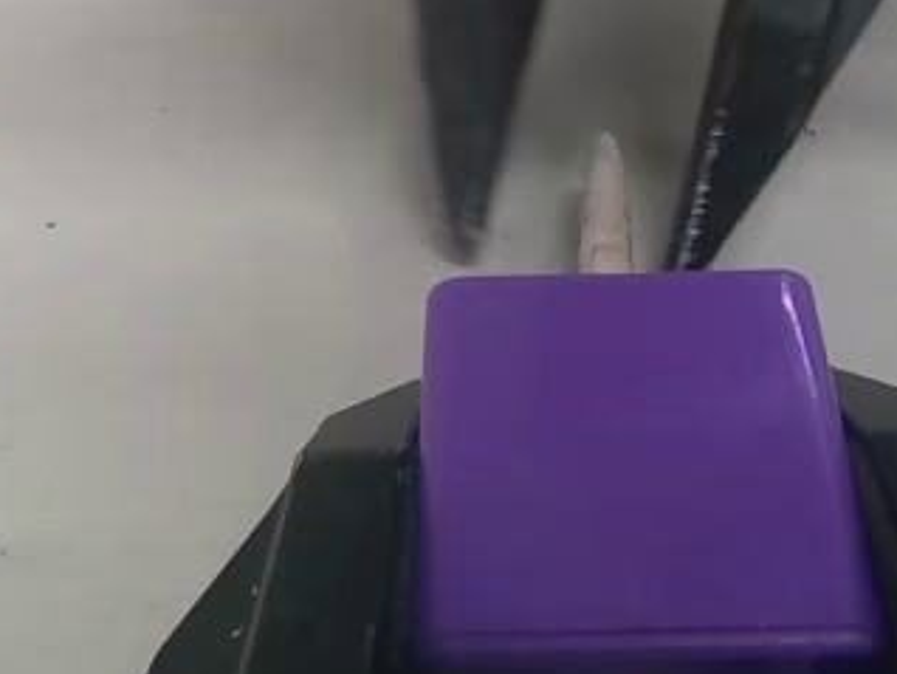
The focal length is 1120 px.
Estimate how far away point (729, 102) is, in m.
0.113
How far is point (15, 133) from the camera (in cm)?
13.3
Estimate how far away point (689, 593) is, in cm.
7.0
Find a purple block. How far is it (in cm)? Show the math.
Pixel: (638, 494)
Endpoints: (419, 532), (862, 523)
Size in the image = √((862 - 419)² + (532 - 523)²) = 443 px
Actual size ≈ 2.9 cm
Depth = focal length · actual size / size in the image = 1120 · 2.9 / 443 = 7.3 cm
